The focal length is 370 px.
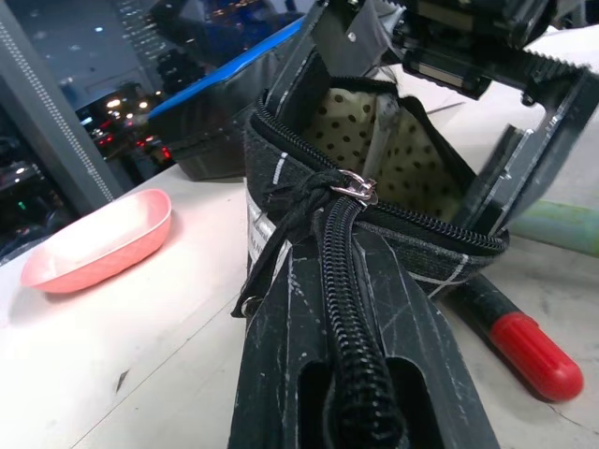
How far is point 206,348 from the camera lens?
0.221m

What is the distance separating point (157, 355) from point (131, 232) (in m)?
0.219

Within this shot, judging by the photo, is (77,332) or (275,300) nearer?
(275,300)

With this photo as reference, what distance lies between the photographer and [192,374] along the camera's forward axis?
0.207 meters

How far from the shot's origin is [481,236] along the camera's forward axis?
0.105 m

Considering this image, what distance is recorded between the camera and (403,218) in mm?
95

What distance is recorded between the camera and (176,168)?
0.668 metres

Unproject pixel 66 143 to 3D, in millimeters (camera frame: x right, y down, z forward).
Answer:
(-486, -184, 764)

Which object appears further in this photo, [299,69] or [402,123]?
[402,123]

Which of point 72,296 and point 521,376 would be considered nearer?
point 521,376

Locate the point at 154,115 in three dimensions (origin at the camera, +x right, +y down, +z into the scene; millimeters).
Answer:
(-186, -150, 473)

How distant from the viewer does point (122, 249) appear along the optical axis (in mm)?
324

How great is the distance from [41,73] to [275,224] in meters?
0.809

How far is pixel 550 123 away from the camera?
11.1 cm

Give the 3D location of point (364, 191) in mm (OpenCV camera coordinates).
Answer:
(18, -11, 99)

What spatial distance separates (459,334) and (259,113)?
0.132 metres

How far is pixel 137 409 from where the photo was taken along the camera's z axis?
0.199 meters

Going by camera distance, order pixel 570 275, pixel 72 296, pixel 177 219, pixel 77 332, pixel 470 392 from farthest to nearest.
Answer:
pixel 177 219 → pixel 72 296 → pixel 77 332 → pixel 570 275 → pixel 470 392

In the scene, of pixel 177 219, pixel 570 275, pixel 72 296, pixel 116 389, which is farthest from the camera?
pixel 177 219

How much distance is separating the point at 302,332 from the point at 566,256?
18.5 cm

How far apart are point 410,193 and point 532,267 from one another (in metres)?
0.082

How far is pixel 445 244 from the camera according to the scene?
0.102 meters

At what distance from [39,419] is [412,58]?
28.1 centimetres
